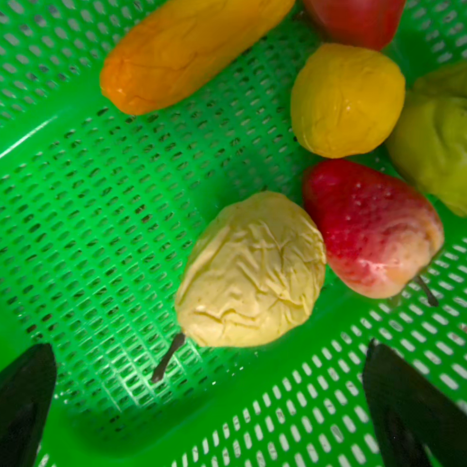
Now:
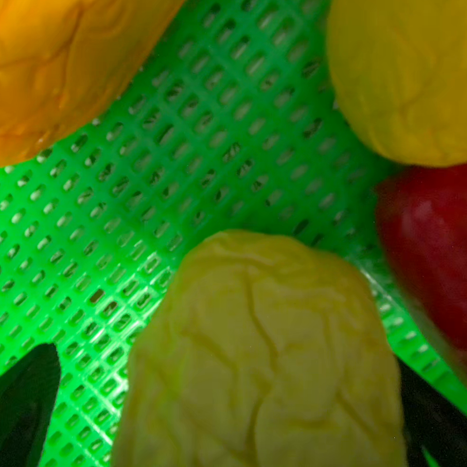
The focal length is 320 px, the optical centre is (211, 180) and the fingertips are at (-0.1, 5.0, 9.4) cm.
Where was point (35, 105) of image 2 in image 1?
[160, 88]
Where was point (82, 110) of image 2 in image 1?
[173, 98]
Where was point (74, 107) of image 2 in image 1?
[172, 94]
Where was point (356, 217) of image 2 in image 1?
[292, 189]
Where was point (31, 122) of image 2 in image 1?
[154, 95]
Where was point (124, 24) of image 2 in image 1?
[208, 65]
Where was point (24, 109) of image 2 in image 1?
[155, 88]
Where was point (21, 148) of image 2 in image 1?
[143, 106]
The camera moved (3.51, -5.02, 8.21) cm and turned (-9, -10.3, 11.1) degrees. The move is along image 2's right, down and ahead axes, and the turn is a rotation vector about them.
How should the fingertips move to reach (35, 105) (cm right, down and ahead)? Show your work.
Same point in image 1: (160, 88)
Lens distortion: small
Without the rotation = (160, 88) rotated by (9, 10.3, -11.1) degrees = (194, 40)
Parallax in x = 194 - 35 = 159 px
Pixels from centre = 194 - 211 = -17 px
Depth = (focal length * move right - pixels from centre * move ahead) / parallax = (320 * 3.51 - (-17) * 8.21) / 159 = (1123.2 - (-139.57)) / 159 = 1262.77 / 159 = 7.9 cm
Right of the camera = (x - centre x) * depth / focal length = (35 - 211) * 7.9 / 320 = -4.3 cm
Down from the camera = (y - centre y) * depth / focal length = (105 - 180) * 7.9 / 320 = -1.9 cm
Offset = (right, down, depth) - fingertips = (-4.3, -1.9, 7.9) - (-0.1, 5.0, 9.4) = (-4.2, -6.9, -1.5) cm
Between the fingers? no
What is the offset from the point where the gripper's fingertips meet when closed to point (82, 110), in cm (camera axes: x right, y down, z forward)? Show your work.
Same point in image 1: (173, 98)
Lens distortion: small
Without the rotation = (173, 98) rotated by (9, 10.3, -11.1) degrees = (209, 47)
Parallax in x = 209 - 82 = 127 px
Pixels from centre = 209 - 211 = -2 px
Depth = (focal length * move right - pixels from centre * move ahead) / parallax = (320 * 3.51 - (-2) * 8.21) / 127 = (1123.2 - (-16.42)) / 127 = 1139.62 / 127 = 9.0 cm
Right of the camera = (x - centre x) * depth / focal length = (82 - 211) * 9.0 / 320 = -3.6 cm
Down from the camera = (y - centre y) * depth / focal length = (110 - 180) * 9.0 / 320 = -2.0 cm
Offset = (right, down, depth) - fingertips = (-3.6, -2.0, 9.0) - (-0.1, 5.0, 9.4) = (-3.5, -7.0, -0.4) cm
Between the fingers? no
